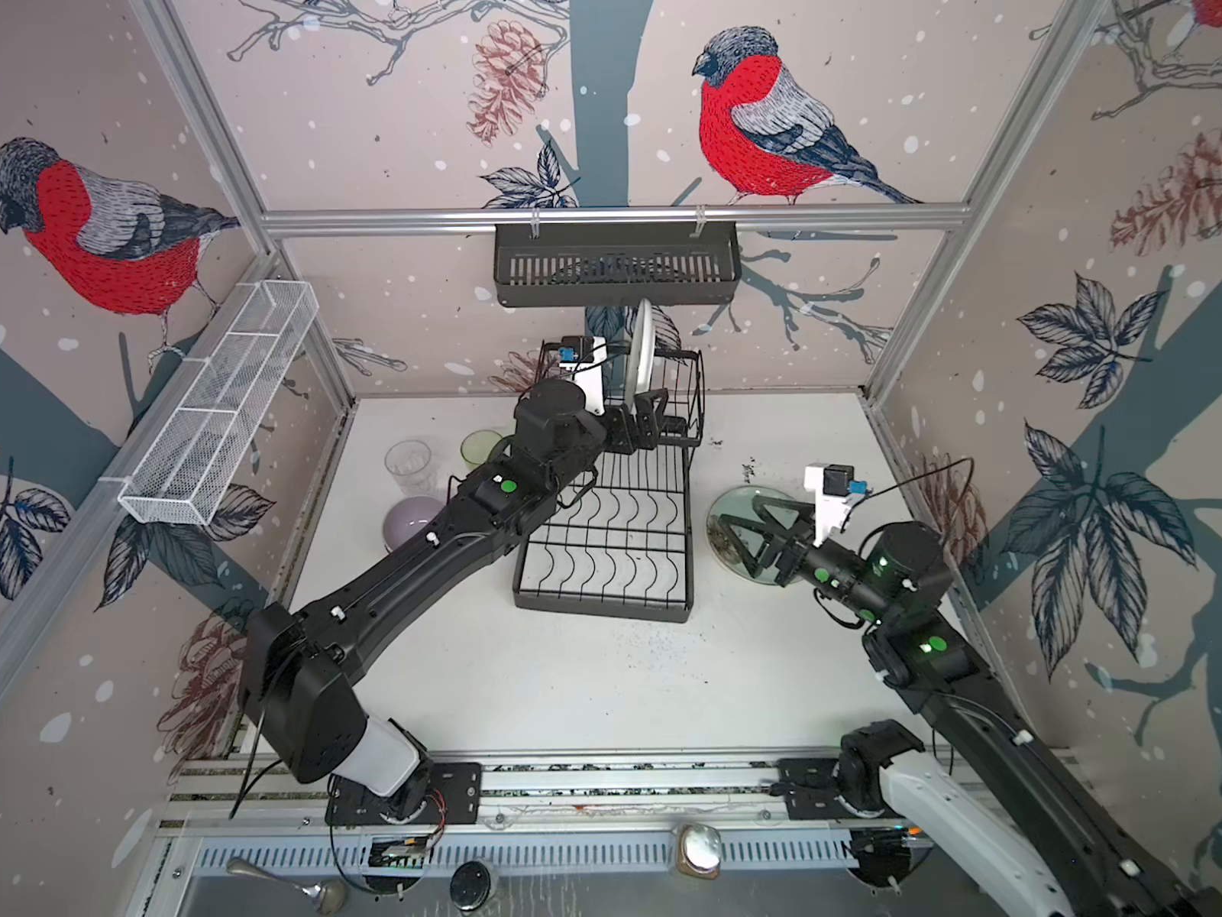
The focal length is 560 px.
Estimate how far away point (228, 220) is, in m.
0.896
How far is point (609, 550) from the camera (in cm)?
96.3
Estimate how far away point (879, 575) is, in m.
0.561
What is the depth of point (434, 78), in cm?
81.7
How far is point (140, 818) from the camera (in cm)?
70.1
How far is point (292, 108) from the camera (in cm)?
83.0
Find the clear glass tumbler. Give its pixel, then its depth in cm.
(410, 463), 107.9 cm
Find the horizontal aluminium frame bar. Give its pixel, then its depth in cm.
(497, 216), 96.3 cm
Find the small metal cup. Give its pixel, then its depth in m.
(697, 856), 0.618 m
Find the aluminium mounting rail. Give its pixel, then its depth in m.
(259, 791), 0.756 m
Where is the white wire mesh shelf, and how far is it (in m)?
(194, 455), 0.730 m
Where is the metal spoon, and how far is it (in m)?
(328, 894), 0.667 m
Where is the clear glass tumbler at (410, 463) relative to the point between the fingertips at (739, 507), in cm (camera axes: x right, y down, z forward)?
-53.5, -4.2, 36.8
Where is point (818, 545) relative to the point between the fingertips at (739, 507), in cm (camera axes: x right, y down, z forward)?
6.9, 3.5, -7.5
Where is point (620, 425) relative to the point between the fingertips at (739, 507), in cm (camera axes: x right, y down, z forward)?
-15.8, -10.4, -7.2
